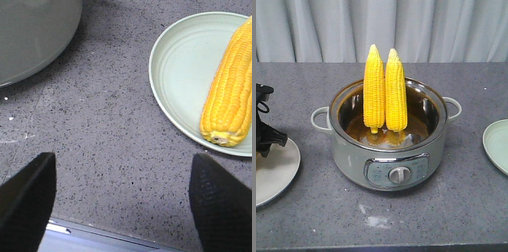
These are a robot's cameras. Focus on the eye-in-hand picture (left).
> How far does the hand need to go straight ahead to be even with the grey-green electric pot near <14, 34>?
17.3 cm
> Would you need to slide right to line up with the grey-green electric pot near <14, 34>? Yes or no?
no
